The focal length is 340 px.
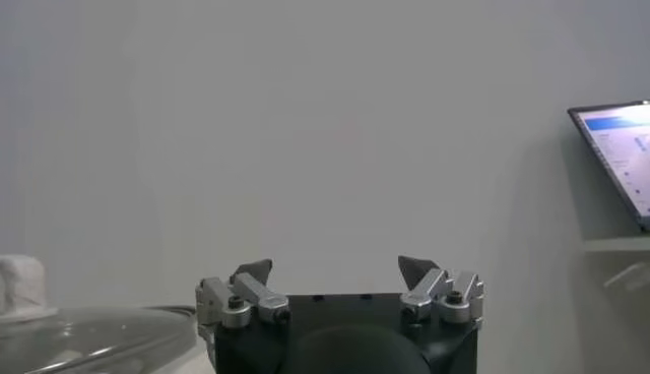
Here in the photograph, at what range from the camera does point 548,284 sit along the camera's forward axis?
0.564 metres

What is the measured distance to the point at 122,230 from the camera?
23.35 inches

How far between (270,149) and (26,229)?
0.453 metres

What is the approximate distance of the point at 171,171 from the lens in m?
0.610

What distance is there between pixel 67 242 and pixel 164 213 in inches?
6.88

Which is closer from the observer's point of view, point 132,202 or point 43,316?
point 43,316

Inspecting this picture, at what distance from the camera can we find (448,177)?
0.605m

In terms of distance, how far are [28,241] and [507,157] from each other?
87.1 centimetres

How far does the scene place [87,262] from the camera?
0.584 m

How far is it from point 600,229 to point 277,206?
1.875 feet

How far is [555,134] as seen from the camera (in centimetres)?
61.8

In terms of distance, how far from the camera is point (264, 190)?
23.97 inches

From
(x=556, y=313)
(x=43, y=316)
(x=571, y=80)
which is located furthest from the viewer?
(x=571, y=80)

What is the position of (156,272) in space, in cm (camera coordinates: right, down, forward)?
(-30.0, 14.0, 58.6)

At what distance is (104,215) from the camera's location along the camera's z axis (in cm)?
59.5

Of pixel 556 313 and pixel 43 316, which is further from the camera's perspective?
pixel 556 313

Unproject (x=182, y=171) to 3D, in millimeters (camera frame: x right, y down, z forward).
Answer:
(-265, -40, 610)

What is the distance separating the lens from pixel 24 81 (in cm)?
62.6

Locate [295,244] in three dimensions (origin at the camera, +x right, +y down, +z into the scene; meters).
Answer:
(-0.057, 0.092, 0.598)

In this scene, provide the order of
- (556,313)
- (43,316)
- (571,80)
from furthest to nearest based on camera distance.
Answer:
(571,80) → (556,313) → (43,316)

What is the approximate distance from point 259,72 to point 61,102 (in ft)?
1.228

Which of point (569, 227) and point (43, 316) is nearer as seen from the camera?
point (43, 316)

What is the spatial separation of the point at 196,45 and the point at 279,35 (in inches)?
6.44
